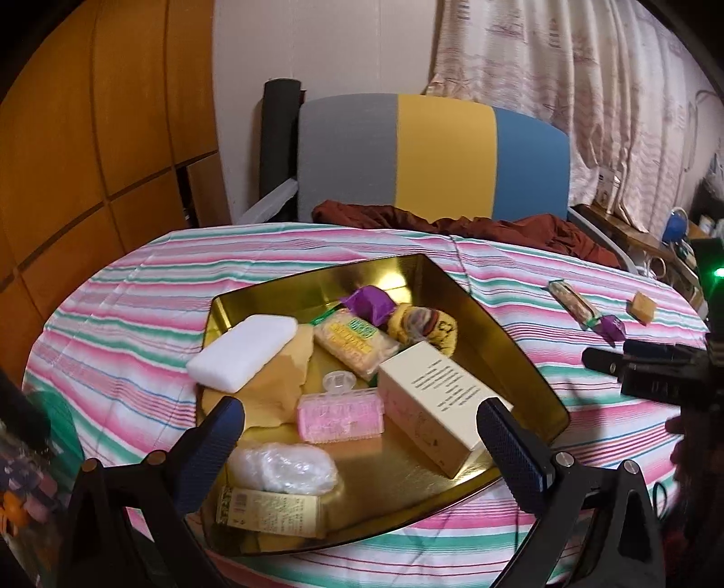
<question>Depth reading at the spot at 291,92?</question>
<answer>85.2 cm</answer>
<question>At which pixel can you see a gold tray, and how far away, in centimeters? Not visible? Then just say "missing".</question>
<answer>520,357, 22.0 cm</answer>
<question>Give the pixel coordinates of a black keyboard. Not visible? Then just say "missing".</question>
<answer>missing</answer>
